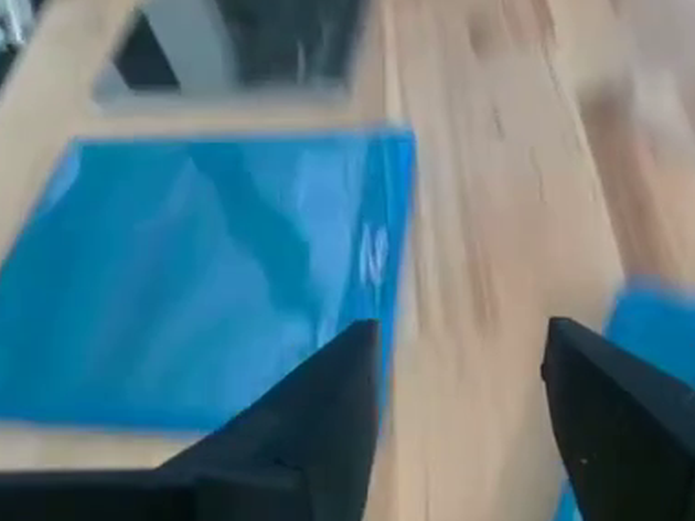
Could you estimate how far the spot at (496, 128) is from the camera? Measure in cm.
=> around 26.4cm
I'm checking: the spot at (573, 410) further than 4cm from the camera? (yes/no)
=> yes
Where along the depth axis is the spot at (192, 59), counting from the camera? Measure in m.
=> around 0.344m
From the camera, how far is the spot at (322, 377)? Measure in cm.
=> around 8.1cm
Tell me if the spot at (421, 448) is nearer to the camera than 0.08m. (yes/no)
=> no
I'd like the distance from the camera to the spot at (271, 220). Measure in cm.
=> around 26.3cm
